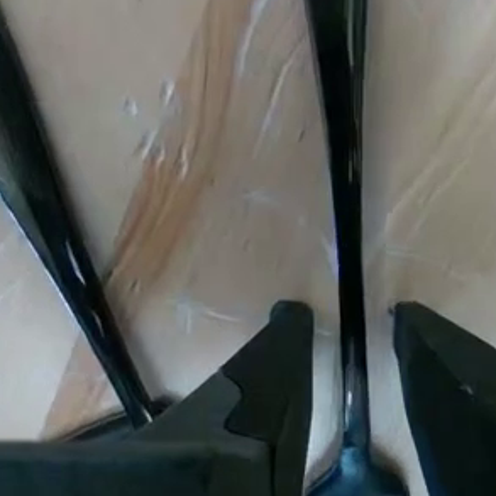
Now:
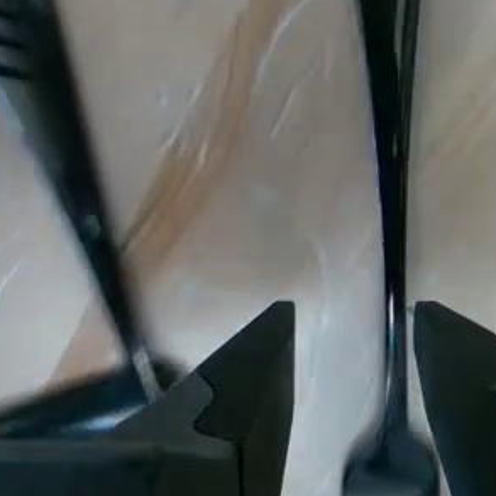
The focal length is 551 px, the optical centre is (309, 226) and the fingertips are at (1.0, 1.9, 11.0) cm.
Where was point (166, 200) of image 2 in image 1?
[150, 217]
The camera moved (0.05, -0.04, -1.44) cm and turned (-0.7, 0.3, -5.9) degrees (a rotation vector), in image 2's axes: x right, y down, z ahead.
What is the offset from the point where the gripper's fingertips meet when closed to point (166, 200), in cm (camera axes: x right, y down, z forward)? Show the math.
Match in image 1: (150, 217)
Lens distortion: small
Corrected for the turn = (150, 217) rotated by (0.7, -0.3, 5.9) degrees = (149, 194)
Shift in x = 149 - 166 = -17 px
Pixels from centre = 149 - 309 = -160 px
Depth = (focal length * move right - pixels from centre * move ahead) / shift = (551 * 0.05 - (-160) * (-1.44)) / (-17) = (27.55 - 230.4) / (-17) = -202.85 / (-17) = 11.9 cm
Right of the camera = (x - centre x) * depth / focal length = (166 - 309) * 11.9 / 551 = -3.1 cm
Down from the camera = (y - centre y) * depth / focal length = (200 - 226) * 11.9 / 551 = -0.6 cm
Offset = (right, down, depth) - fingertips = (-3.1, -0.6, 11.9) - (1.0, 1.9, 11.0) = (-4.1, -2.5, 0.9) cm
If I closed now, would that point be between the fingertips? no
